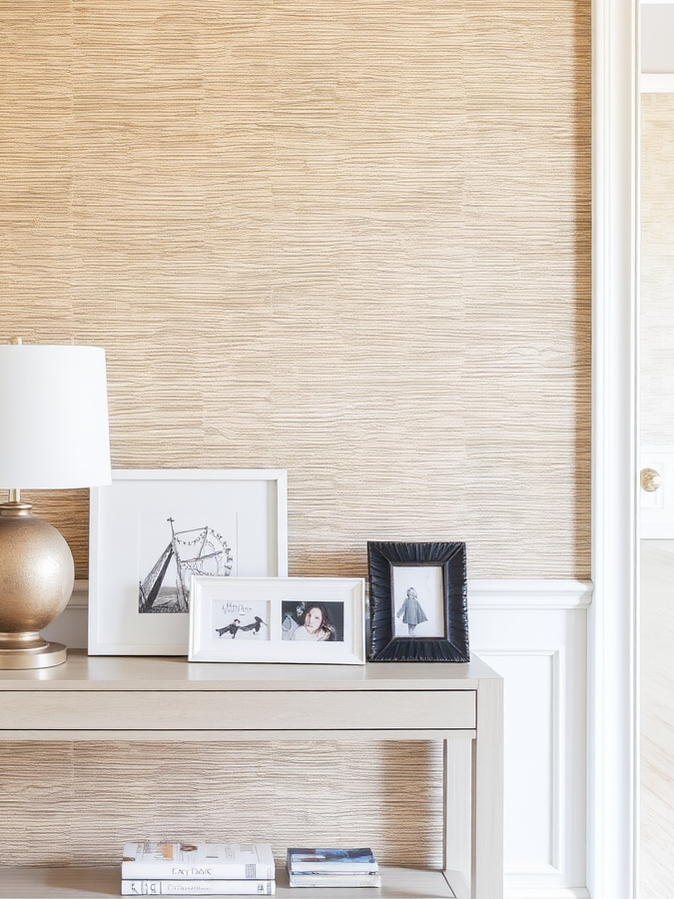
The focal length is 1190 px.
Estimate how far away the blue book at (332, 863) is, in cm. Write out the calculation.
Opposite edges: (286, 862), (377, 862)
Actual size ≈ 18.5 cm
Apparent size = 377 - 286 = 91 px
Distance = focal length * actual size / apparent size = 1190 * 18.5 / 91 = 241.9 cm
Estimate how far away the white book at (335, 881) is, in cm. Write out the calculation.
Opposite edges: (288, 880), (381, 880)
Actual size ≈ 18.6 cm
Apparent size = 381 - 288 = 93 px
Distance = focal length * actual size / apparent size = 1190 * 18.6 / 93 = 238.0 cm
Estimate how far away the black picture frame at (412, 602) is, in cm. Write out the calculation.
Opposite edges: (417, 542), (417, 662)
Actual size ≈ 24.9 cm
Apparent size = 662 - 542 = 120 px
Distance = focal length * actual size / apparent size = 1190 * 24.9 / 120 = 246.9 cm
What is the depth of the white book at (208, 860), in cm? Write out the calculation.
Opposite edges: (122, 860), (274, 861)
Actual size ≈ 30.2 cm
Apparent size = sqrt((274 - 122)^2 + (861 - 860)^2) = 152 px
Distance = focal length * actual size / apparent size = 1190 * 30.2 / 152 = 236.4 cm
